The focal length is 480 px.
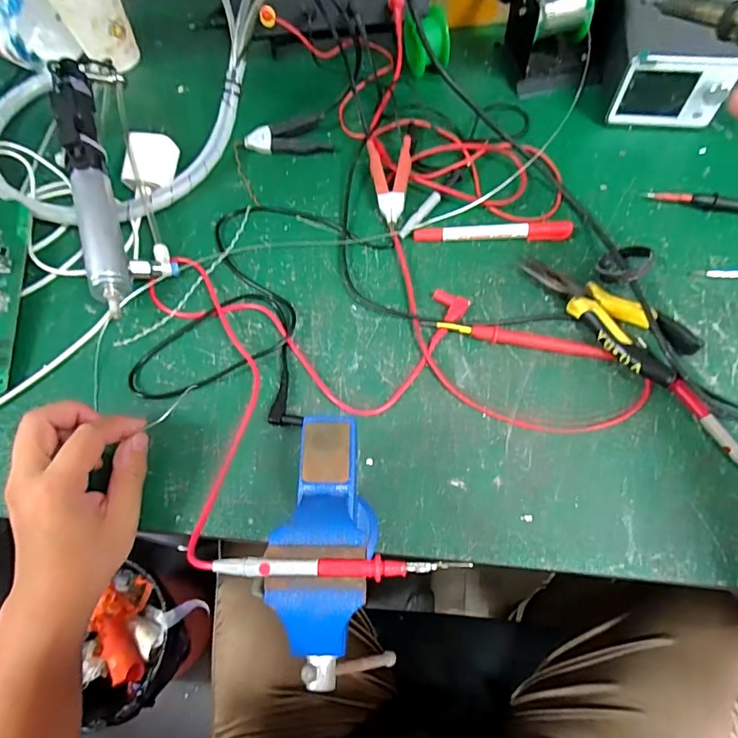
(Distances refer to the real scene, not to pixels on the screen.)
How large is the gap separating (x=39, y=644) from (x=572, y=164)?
582 millimetres

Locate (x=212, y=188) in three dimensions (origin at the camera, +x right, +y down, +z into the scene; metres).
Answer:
(-0.153, -0.174, 0.496)

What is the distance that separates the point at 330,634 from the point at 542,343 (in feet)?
0.913

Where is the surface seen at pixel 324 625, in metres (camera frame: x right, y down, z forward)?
(-0.023, 0.131, 0.231)

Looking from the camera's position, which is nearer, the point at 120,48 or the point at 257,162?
the point at 257,162

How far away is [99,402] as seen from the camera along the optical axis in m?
0.393

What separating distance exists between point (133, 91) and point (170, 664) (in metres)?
0.809

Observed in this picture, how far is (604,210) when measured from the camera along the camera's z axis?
459 mm

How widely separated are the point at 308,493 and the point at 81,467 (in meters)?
0.148

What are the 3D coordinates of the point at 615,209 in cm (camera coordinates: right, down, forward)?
(22.7, -14.4, 45.9)

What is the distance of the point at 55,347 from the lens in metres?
0.429

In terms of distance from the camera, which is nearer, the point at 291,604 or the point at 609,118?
the point at 291,604

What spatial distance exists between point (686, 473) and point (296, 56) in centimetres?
58.2

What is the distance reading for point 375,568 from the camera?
23.7 centimetres

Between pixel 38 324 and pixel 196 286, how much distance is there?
5.54 inches

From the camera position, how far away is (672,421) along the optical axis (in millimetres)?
365

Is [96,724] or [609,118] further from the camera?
[96,724]

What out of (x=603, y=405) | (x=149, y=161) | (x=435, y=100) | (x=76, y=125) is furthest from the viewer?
(x=435, y=100)

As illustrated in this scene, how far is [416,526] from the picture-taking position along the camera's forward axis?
0.336 metres

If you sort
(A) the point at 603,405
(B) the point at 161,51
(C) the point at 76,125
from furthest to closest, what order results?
1. (B) the point at 161,51
2. (C) the point at 76,125
3. (A) the point at 603,405

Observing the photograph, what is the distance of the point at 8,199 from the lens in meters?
0.479

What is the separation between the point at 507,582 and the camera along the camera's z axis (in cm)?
99.0

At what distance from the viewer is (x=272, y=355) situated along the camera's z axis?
40.7 centimetres
